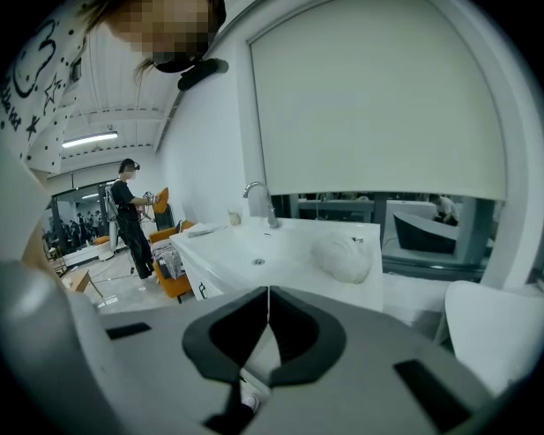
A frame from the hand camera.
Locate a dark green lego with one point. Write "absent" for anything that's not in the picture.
absent
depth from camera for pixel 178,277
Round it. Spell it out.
Thirty-eight inches
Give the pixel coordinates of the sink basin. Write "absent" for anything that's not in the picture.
260,248
